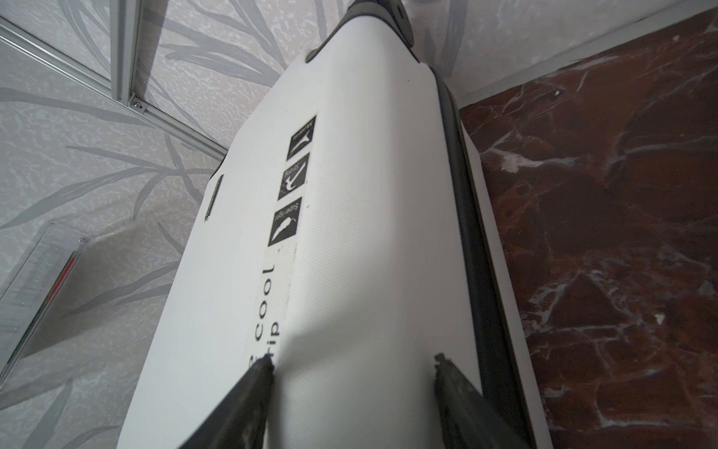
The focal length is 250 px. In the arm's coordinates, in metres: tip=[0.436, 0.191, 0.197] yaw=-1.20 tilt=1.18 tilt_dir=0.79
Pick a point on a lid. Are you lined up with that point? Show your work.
Lid: at (350, 233)
Going straight down, the gripper lands at: (346, 371)
Error right in the image ≈ 0.012 m
Error up in the image ≈ 0.047 m
Image right, in the arm's axes = (cos(yaw), sin(yaw)) = (cos(-1.20), sin(-1.20)) = (0.362, -0.932)
Image up, in the arm's axes = (-sin(yaw), cos(yaw)) = (0.932, 0.362)
Move = error right × image right + error up × image up = 0.012 × (0.362, -0.932) + 0.047 × (0.932, 0.362) = (0.048, 0.006) m
New position = tip + move = (0.436, 0.191) + (0.048, 0.006) = (0.484, 0.197) m
Distance to move = √(0.048² + 0.006²) = 0.048 m
Lined up (within 0.02 m)? 0.048 ≥ 0.02, so no
